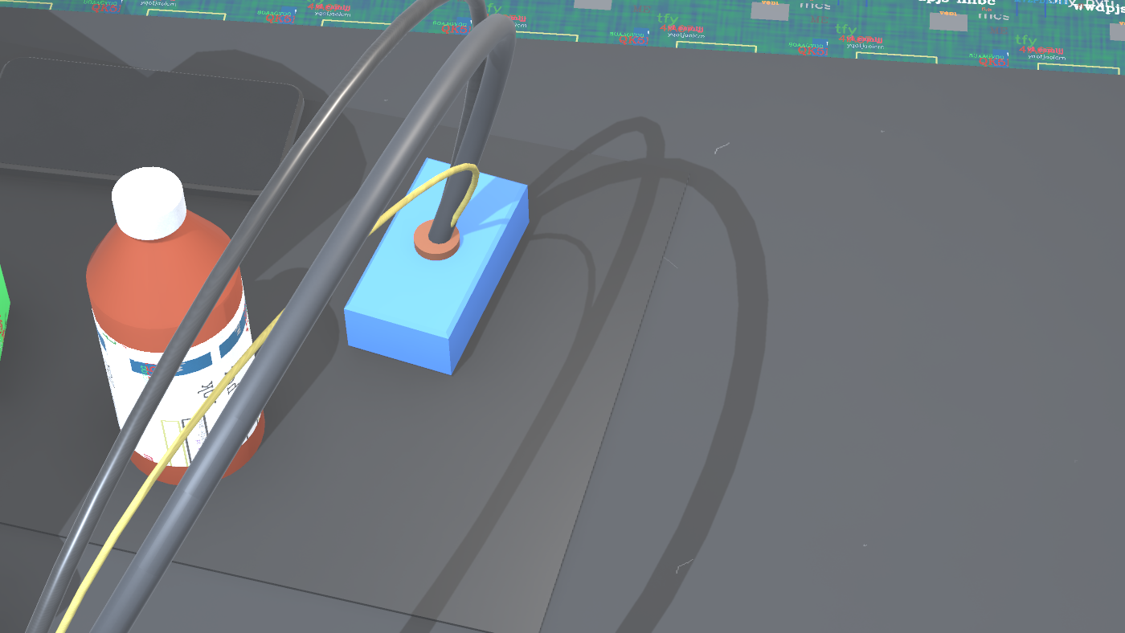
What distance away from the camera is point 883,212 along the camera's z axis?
4.610ft

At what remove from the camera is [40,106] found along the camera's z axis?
4.748 feet

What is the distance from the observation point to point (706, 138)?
4.720 feet

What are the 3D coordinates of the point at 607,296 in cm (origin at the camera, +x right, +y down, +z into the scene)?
(2.2, -1.0, 137.3)

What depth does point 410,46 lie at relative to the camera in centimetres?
148.3

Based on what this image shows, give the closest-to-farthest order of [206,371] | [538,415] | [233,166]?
[206,371] < [538,415] < [233,166]

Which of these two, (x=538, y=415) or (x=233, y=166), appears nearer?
(x=538, y=415)

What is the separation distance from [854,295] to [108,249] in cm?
37.1

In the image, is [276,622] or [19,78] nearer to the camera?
[276,622]

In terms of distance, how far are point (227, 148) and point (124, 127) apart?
56 millimetres

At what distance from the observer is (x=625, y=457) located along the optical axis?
4.309ft

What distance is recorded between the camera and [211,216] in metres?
1.41

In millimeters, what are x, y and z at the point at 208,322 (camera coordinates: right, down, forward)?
(-153, 3, 1225)

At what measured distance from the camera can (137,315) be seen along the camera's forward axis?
1214mm

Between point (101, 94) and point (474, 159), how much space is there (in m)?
0.25

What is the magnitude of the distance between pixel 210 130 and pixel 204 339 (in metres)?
0.23

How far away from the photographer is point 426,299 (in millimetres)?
1332
